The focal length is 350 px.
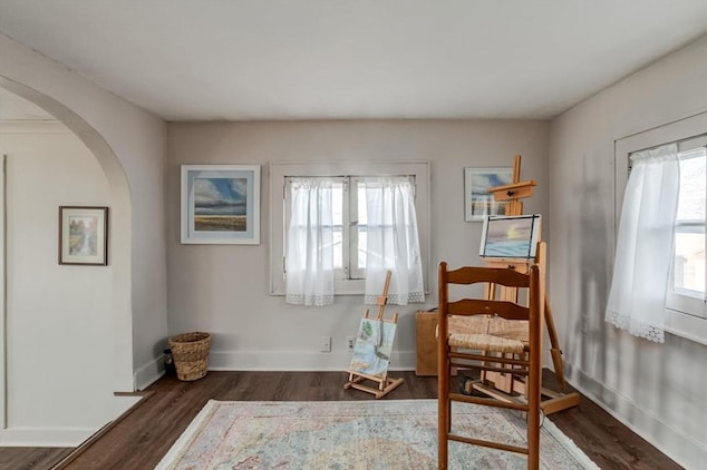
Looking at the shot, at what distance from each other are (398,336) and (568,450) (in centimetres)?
156

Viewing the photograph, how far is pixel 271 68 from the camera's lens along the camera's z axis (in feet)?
7.39

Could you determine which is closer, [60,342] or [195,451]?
[195,451]

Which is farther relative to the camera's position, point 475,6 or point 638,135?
point 638,135

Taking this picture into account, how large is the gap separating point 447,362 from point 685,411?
1.41m

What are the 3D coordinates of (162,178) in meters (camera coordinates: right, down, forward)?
(-1.83, -0.54, 3.34)

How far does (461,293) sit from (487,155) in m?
1.36

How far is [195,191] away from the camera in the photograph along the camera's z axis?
11.1ft

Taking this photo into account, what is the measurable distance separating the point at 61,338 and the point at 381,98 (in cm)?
358

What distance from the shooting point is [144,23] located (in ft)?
5.85

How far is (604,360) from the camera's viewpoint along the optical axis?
2619mm

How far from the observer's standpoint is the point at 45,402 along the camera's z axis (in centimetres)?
321

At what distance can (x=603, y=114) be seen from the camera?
2.63 metres

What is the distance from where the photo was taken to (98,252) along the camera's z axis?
10.3ft

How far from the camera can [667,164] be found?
6.72 ft

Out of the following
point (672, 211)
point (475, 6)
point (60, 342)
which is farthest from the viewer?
point (60, 342)

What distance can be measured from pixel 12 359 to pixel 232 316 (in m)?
2.00

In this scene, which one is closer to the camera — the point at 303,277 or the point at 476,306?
the point at 476,306

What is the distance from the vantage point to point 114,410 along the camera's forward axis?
2.91m

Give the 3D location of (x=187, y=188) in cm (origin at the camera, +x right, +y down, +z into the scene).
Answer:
(-160, -45, 337)

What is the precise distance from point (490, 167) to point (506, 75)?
1.11 meters

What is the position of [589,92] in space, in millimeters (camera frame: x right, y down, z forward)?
(1811, -1092, 2668)

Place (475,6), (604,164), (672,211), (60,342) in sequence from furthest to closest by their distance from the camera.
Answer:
(60,342)
(604,164)
(672,211)
(475,6)
